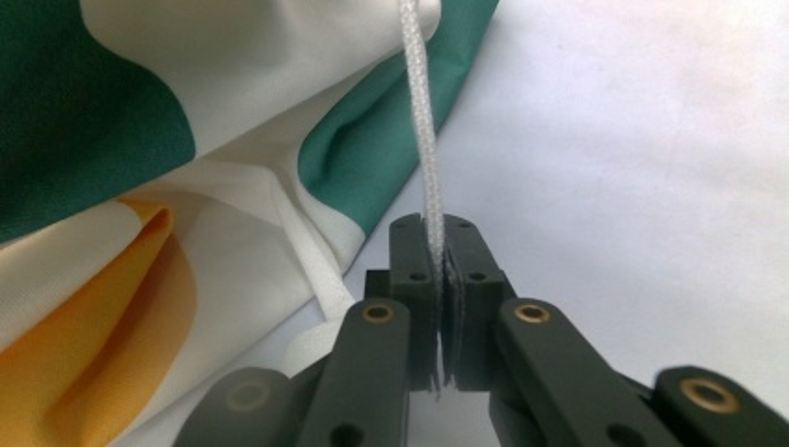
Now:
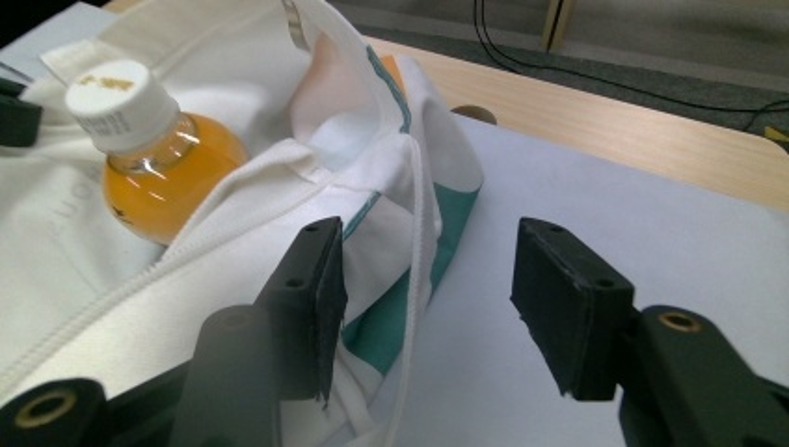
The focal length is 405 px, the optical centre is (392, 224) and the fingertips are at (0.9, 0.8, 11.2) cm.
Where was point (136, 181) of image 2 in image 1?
out of view
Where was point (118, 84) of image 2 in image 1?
out of view
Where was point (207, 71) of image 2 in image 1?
out of view
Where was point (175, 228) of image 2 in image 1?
out of view
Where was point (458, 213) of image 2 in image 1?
[472, 14]
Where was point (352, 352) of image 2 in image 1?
[318, 197]
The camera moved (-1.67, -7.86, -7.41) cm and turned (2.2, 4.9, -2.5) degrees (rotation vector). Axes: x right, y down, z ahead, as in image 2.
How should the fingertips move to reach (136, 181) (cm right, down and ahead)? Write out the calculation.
Same point in image 1: out of view, so can't triangulate
Depth by eye ≈ 15.3 cm
Right of the camera = (x - centre x) × depth / focal length = (136 - 392) × 15.3 / 405 = -9.7 cm
Down from the camera = (y - centre y) × depth / focal length = (181 - 224) × 15.3 / 405 = -1.6 cm
From the fingertips = (right, down, depth) - fingertips = (-9.7, -1.6, 15.3) - (0.9, 0.8, 11.2) = (-10.6, -2.4, 4.1) cm
Is that point where the fingertips would close? no
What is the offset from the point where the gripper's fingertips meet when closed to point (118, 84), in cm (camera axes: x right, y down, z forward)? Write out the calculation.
Same point in image 1: out of view, so can't triangulate
Depth by eye ≈ 14.1 cm
Right of the camera ≈ -9.7 cm
Down from the camera ≈ -4.9 cm
From the fingertips = (right, down, depth) - fingertips = (-9.7, -4.9, 14.1) - (0.9, 0.8, 11.2) = (-10.6, -5.7, 2.9) cm
Is that point where the fingertips would close? no
